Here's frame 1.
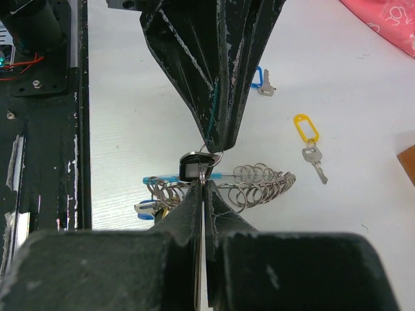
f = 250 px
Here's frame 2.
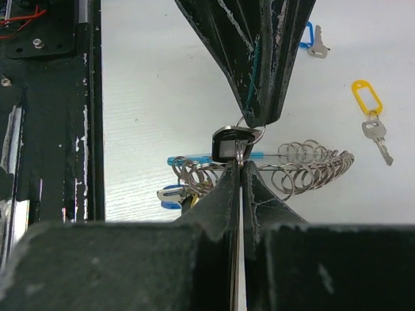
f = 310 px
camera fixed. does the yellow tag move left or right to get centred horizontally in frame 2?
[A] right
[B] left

B

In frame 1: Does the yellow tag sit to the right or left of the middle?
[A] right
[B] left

A

